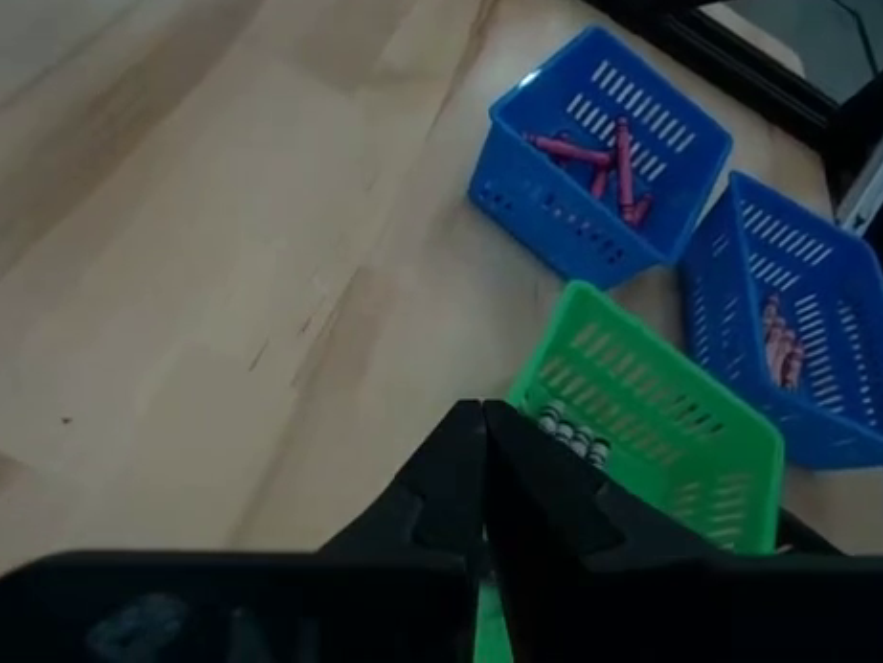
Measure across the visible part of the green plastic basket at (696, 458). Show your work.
True span ≈ 10.9 cm
Edge pixels: (544, 339), (777, 511)
Span in pixels = √((777 - 544)² + (511 - 339)²) = 290 px
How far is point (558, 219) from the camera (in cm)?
30.8
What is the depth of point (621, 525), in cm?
6.3
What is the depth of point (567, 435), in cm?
27.0
